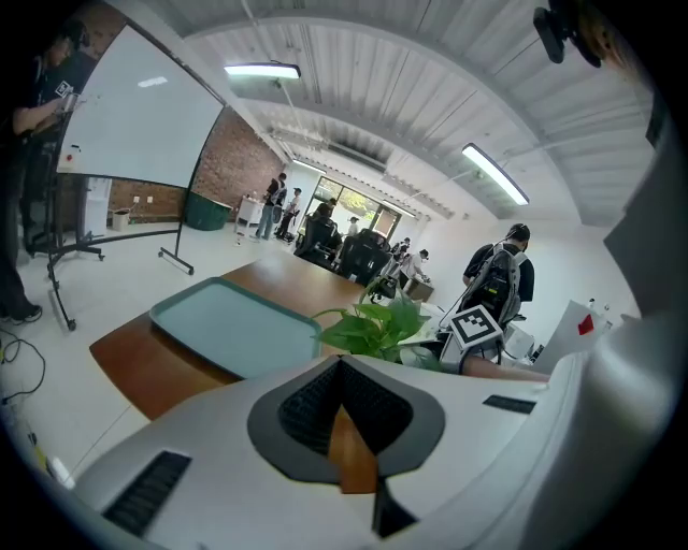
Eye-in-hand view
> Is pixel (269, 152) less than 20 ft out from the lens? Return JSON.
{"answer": true}
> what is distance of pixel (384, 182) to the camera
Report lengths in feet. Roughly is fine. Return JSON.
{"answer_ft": 13}
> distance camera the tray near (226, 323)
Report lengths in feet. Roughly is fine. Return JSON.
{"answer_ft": 1}
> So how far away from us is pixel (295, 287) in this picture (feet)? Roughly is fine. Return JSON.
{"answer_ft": 2}
